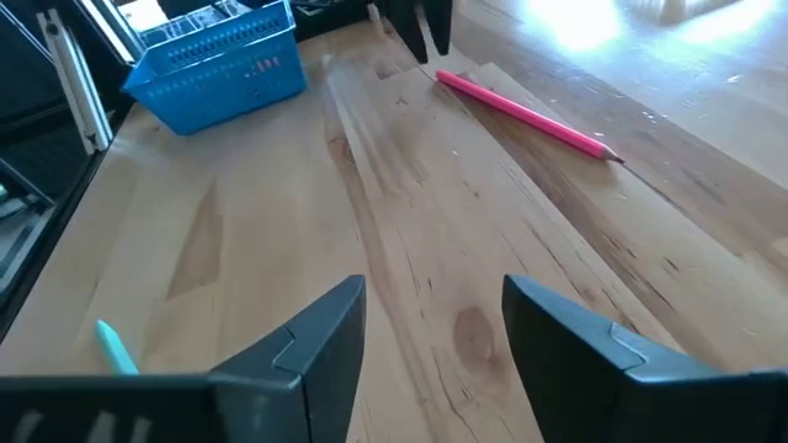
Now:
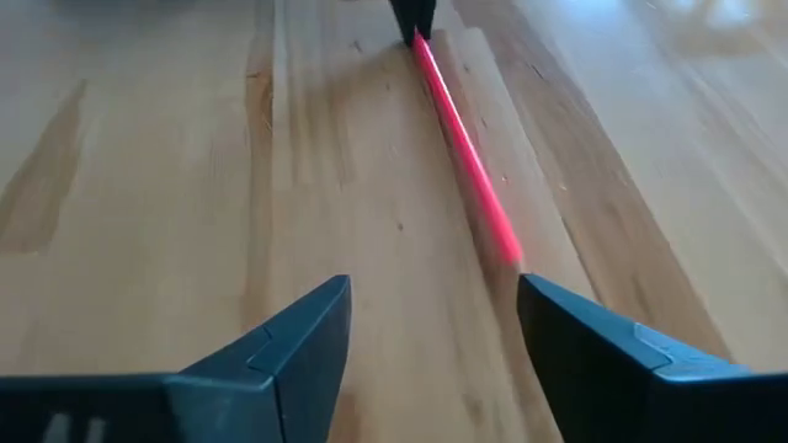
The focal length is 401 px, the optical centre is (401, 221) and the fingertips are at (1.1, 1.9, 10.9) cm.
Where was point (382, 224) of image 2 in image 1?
[461, 197]
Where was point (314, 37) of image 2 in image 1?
[369, 106]
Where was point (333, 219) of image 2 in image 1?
[421, 206]
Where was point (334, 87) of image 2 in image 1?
[393, 129]
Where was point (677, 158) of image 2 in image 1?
[694, 91]
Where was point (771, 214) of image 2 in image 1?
out of view
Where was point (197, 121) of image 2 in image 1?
[299, 177]
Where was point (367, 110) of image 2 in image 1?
[423, 135]
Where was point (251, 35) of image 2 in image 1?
[323, 119]
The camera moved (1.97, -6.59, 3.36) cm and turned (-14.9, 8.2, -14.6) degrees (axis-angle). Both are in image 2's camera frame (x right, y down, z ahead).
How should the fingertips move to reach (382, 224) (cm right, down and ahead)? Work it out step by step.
In image 1: (461, 197)
Lens distortion: small
With the camera's turn undone = (461, 197) rotated by (14.9, -8.2, 14.6) degrees = (423, 100)
Disparity in y = 100 - 224 = -124 px
Pixels from centre = 100 - 221 = -121 px
Depth = (focal length · move down - pixels from centre · move ahead) / disparity = (401 · (-6.59) - (-121) · 3.36) / (-124) = (-2642.59 - (-406.56)) / (-124) = -2236.03 / (-124) = 18.0 cm
Right of the camera = (x - centre x) · depth / focal length = (382 - 401) · 18.0 / 401 = -0.9 cm
Down from the camera = (y - centre y) · depth / focal length = (224 - 221) · 18.0 / 401 = 0.1 cm
From the fingertips = (right, down, depth) - fingertips = (-0.9, 0.1, 18.0) - (1.1, 1.9, 10.9) = (-2.0, -1.8, 7.1) cm
If I closed now, would that point be between the fingertips? no
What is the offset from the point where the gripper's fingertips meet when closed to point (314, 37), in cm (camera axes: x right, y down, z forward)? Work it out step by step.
In image 1: (369, 106)
Lens distortion: small
With the camera's turn undone = (369, 106) rotated by (14.9, -8.2, 14.6) degrees = (352, -35)
Disparity in y = -35 - 37 = -72 px
Pixels from centre = -35 - 221 = -256 px
Depth = (focal length · move down - pixels from centre · move ahead) / disparity = (401 · (-6.59) - (-256) · 3.36) / (-72) = (-2642.59 - (-860.16)) / (-72) = -1782.43 / (-72) = 24.8 cm
Right of the camera ≈ -5.4 cm
Down from the camera ≈ -11.5 cm
From the fingertips = (right, down, depth) - fingertips = (-5.4, -11.5, 24.8) - (1.1, 1.9, 10.9) = (-6.5, -13.4, 13.9) cm
If I closed now, would that point be between the fingertips? no
